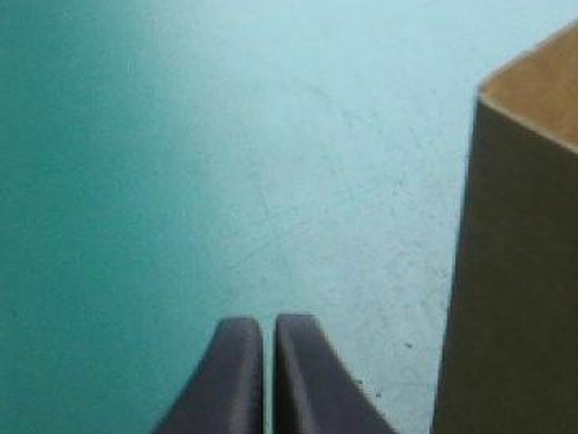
Operator: Which of point (309, 386) and point (212, 91) is at the front, depth-wise?
Robot: point (309, 386)
Operator: From where this photo was taken, how far away is point (330, 42) in centimetres? Digits only.
Robot: 50.6
Operator: Please tell me the depth of point (280, 428) as seen from the camera. Give it in centimetres. Digits only.
Robot: 10.5
Operator: Check whether the distance from the camera to point (78, 173) is below 29 cm. True or false?
Robot: False
Operator: How far back from the lens is point (352, 131) in centimetres? Digits only.
Robot: 46.6
Operator: What is the direct line distance between point (352, 131) and point (225, 205) in centimetres? Digits only.
Robot: 8.8
Operator: how far is point (280, 428) from point (212, 91) in real life
Give it in centimetres. Digits only.
Robot: 40.7
Operator: What distance is point (225, 205) from the camera at in centimetres? Digits only.
Robot: 44.6
